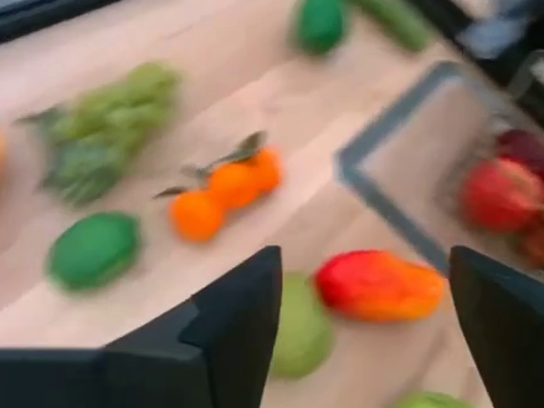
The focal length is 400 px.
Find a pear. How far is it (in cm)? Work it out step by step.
Pixel: (298, 330)
Endpoints: (297, 379), (312, 280)
Size in the image = sqrt((312 - 297)**2 + (379 - 280)**2) = 100 px
Physical size ~ 7.2 cm
Depth = focal length * physical size / size in the image = 400 * 7.2 / 100 = 28.8 cm
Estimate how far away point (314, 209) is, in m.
0.41
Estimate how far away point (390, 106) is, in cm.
50.8
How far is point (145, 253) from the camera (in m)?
0.34
